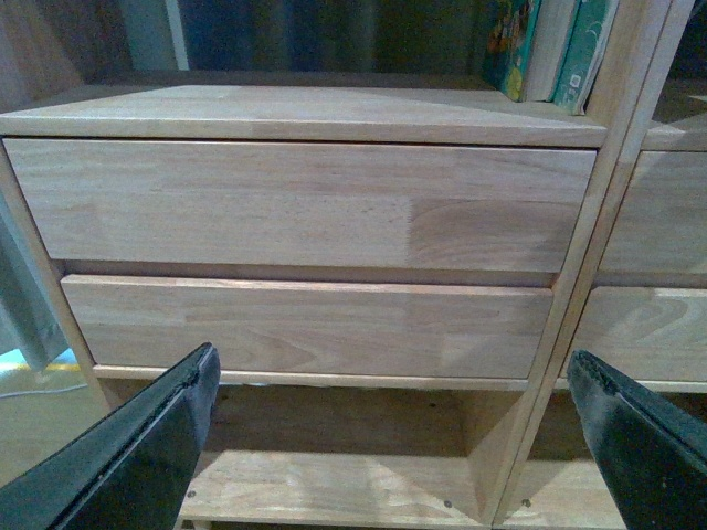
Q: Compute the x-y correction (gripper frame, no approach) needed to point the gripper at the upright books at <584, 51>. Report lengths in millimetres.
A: right 207, up 43
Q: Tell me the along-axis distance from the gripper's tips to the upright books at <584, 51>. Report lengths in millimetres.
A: 372
